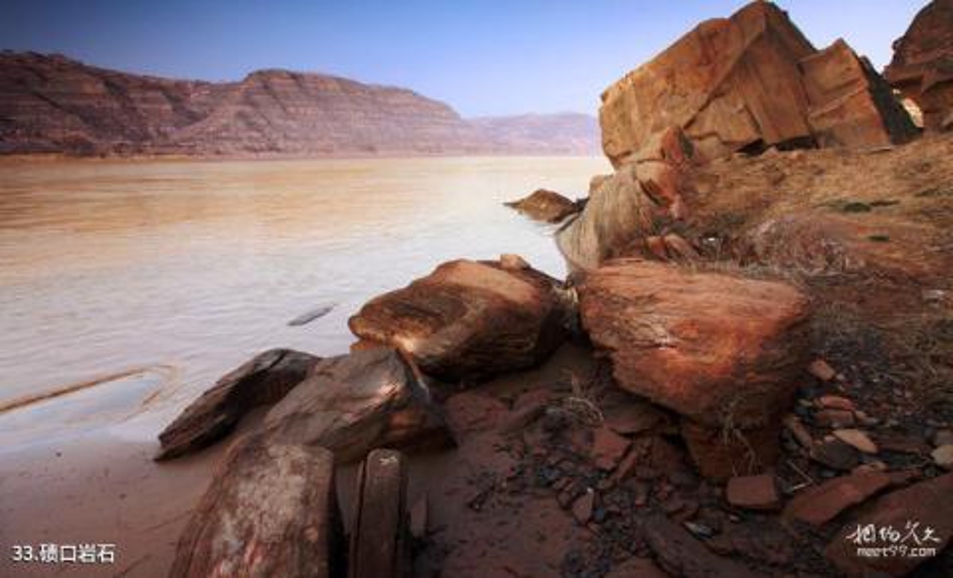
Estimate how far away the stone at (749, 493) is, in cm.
251.2
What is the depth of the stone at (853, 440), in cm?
269.6
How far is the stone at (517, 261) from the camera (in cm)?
539.8
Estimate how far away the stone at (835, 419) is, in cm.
285.7
